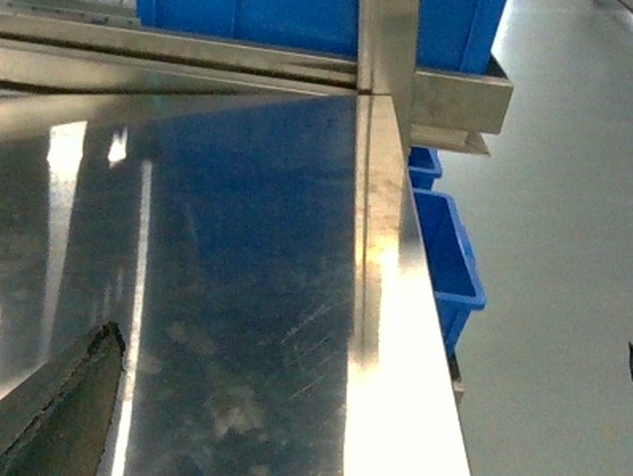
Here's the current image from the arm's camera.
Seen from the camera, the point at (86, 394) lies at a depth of 3.6 inches.
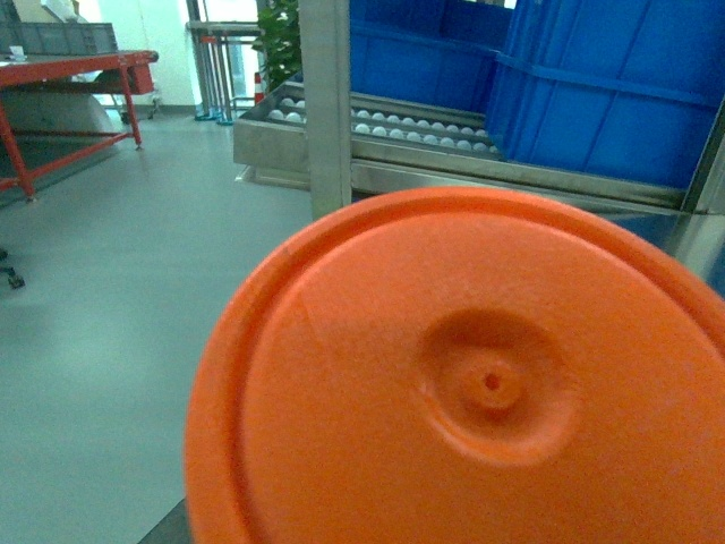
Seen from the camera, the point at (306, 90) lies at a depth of 25.5 inches.
